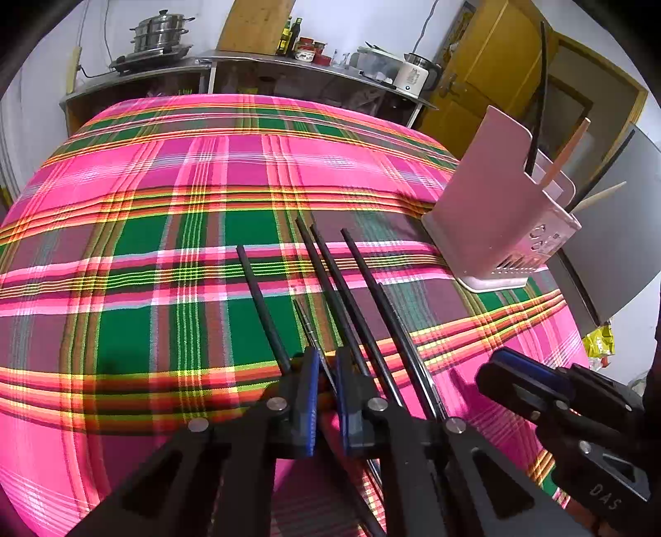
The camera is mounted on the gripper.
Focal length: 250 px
The point at column 189, row 282: how much farther than the point at column 342, row 403? Report lengths in cm. A rough figure will do. Number only.
5
The point at column 240, row 128: how much farther than the point at column 441, row 271? Report lengths in cm. A rough figure will do. Number only.
5
The point at column 206, row 128: how much farther than the point at column 479, row 133? Report lengths in cm. A rough figure will do. Number only.
8
